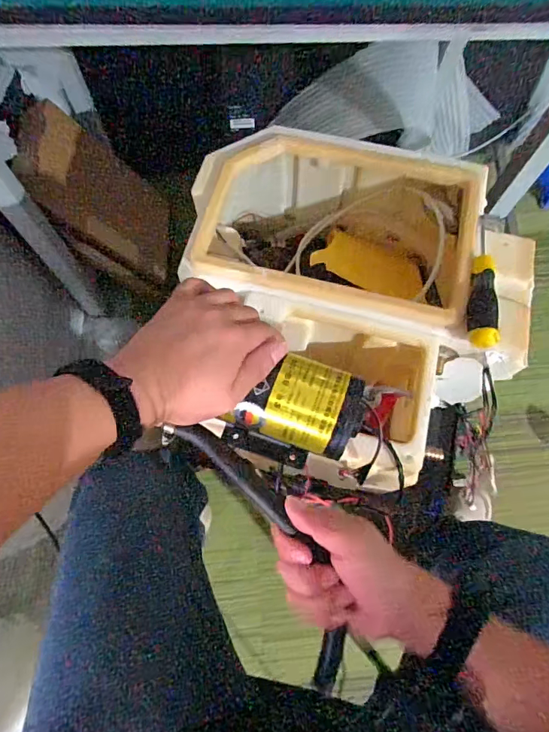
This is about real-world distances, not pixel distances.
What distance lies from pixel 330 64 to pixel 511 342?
34.14 inches

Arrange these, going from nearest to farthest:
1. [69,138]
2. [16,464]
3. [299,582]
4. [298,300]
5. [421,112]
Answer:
[16,464] → [299,582] → [298,300] → [69,138] → [421,112]

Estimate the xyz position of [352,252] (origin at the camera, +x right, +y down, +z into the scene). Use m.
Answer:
(0.115, -0.167, 0.649)

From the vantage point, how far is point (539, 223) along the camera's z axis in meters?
1.281

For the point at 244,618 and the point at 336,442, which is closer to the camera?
the point at 336,442

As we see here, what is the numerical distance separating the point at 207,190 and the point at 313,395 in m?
0.311

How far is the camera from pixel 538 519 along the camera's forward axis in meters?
1.237

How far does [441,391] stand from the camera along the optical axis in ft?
1.860

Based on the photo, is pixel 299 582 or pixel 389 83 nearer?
pixel 299 582

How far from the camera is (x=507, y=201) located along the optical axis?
2.506ft

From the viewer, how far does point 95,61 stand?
1.025 meters

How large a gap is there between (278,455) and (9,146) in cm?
87.7

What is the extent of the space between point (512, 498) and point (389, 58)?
1.203m

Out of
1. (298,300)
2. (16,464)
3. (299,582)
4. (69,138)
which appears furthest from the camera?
(69,138)

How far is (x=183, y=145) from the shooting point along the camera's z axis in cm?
118.6

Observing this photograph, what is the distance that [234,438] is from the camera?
1.345ft

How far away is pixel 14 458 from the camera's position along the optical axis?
9.27 inches

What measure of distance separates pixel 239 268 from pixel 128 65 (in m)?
0.903

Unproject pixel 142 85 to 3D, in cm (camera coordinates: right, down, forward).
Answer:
(-32.7, -69.5, 108.7)

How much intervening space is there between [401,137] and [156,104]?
62.1 cm

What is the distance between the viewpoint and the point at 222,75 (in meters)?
1.083

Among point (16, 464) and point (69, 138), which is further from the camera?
point (69, 138)

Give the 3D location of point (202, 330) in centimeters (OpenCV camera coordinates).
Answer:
(-5.3, -2.6, 32.5)
